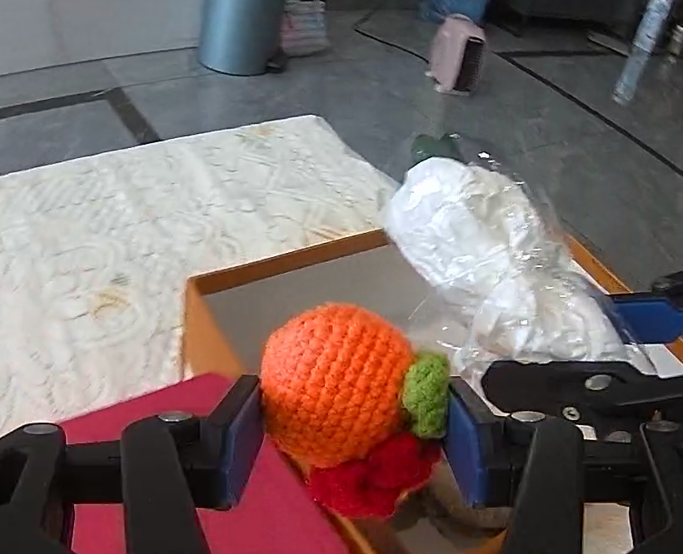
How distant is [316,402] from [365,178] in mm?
542

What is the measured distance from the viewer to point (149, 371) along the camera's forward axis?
16.29 inches

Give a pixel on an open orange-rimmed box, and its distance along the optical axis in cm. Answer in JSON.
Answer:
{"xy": [271, 270], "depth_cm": 35.8}

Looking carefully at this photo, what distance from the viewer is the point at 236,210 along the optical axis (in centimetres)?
56.8

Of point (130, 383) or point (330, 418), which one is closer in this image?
point (330, 418)

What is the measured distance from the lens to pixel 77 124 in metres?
1.385

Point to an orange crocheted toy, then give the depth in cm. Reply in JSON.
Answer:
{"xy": [334, 383], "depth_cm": 13.3}

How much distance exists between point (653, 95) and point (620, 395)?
285.2cm

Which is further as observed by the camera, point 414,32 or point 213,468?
point 414,32

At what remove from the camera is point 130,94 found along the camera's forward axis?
1529mm

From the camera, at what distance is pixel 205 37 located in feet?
5.468

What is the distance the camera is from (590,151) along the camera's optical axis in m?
1.825

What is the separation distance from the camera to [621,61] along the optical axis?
9.241 ft

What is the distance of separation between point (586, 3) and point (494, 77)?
1124mm

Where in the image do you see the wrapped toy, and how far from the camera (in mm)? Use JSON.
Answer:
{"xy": [496, 270], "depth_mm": 186}

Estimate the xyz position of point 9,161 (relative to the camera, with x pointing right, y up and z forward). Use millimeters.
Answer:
(-742, 248, 1231)

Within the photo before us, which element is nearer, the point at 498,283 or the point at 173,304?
the point at 498,283

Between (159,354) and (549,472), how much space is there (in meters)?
0.379

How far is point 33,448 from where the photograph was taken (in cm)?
8.6

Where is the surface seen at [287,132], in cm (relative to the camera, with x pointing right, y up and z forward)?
(-6.2, 16.4, 69.4)
